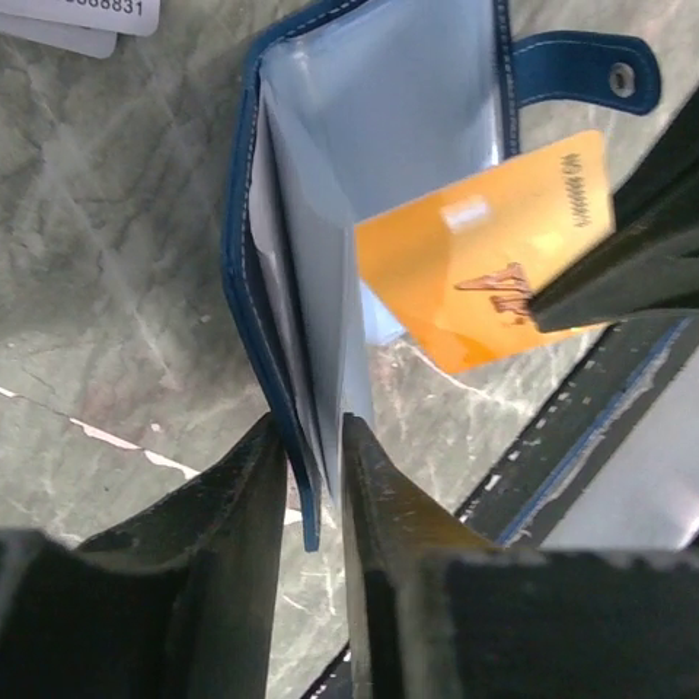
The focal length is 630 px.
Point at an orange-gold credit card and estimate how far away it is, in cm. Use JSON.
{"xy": [472, 246], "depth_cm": 13.7}
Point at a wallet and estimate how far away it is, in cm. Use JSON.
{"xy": [391, 83], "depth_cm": 16.9}
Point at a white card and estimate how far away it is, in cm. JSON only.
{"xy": [91, 42], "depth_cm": 12.5}
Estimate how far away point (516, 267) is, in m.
0.146
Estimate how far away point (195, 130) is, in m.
0.150
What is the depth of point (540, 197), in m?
0.126
